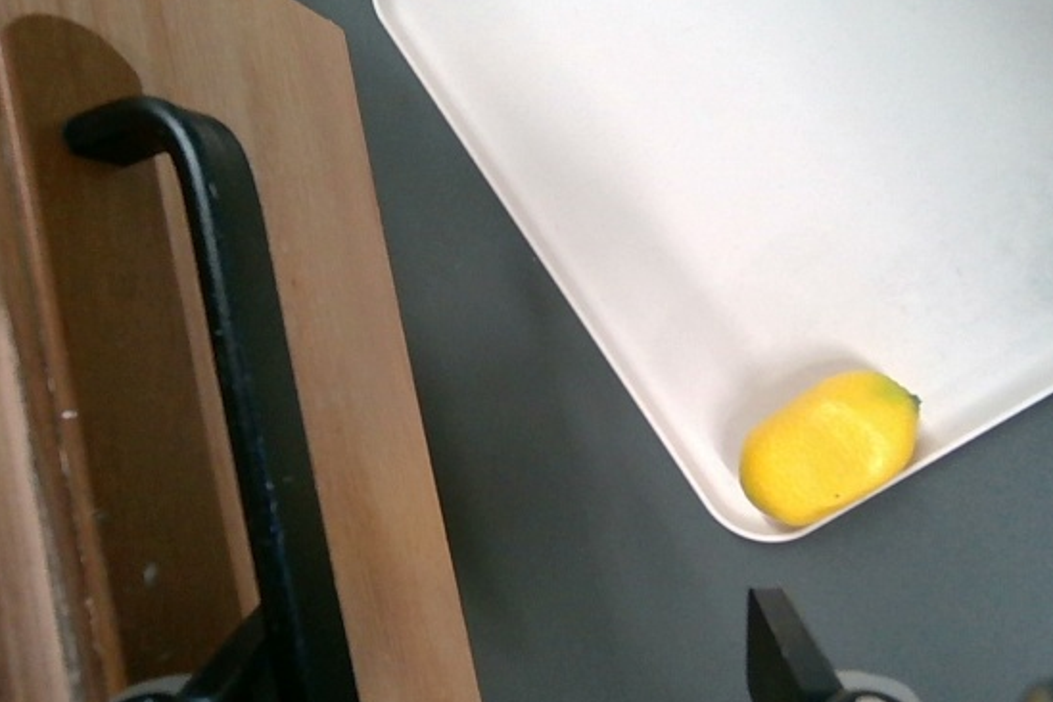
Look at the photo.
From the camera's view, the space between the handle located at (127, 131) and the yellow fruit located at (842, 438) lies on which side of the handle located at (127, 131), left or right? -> right
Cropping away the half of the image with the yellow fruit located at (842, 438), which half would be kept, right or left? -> left
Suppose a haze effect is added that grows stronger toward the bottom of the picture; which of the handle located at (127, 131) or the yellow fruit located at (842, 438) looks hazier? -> the yellow fruit
